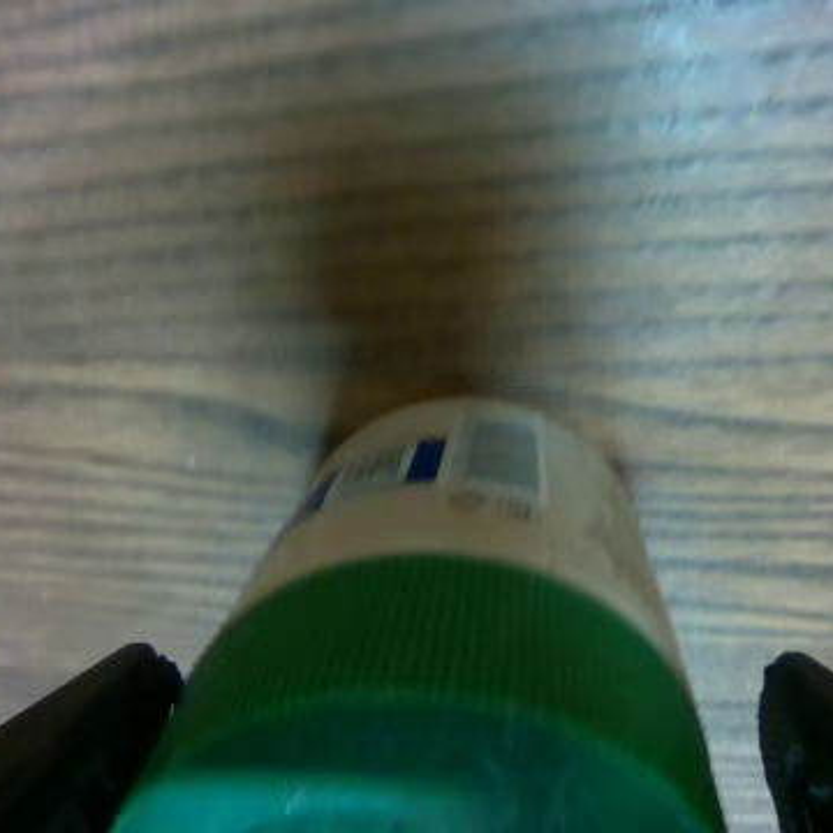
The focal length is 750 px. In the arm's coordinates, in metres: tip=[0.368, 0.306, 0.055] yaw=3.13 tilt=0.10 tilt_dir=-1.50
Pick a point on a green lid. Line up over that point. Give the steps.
Green lid: pixel (426, 697)
Spot straight below the gripper: (487, 496)
Gap right in the image ≈ -0.004 m
Gap up in the image ≈ 0.019 m (as if seen from straight overhead; perspective puts the point's pixel below the landing spot)
Image right, in the arm's axes = (cos(yaw), sin(yaw)) = (cos(3.13), sin(3.13)) = (-1.000, 0.012)
Image up, in the arm's axes = (-sin(yaw), cos(yaw)) = (-0.012, -1.000)
Move = gap right × image right + gap up × image up = -0.004 × (-1.000, 0.012) + 0.019 × (-0.012, -1.000) = (0.004, -0.019) m
New position = tip + move = (0.368, 0.306) + (0.004, -0.019) = (0.372, 0.287) m
Distance to move = √(0.004² + (-0.019)²) = 0.019 m
Lined up already (within 0.02 m)? 0.019 < 0.02, so yes
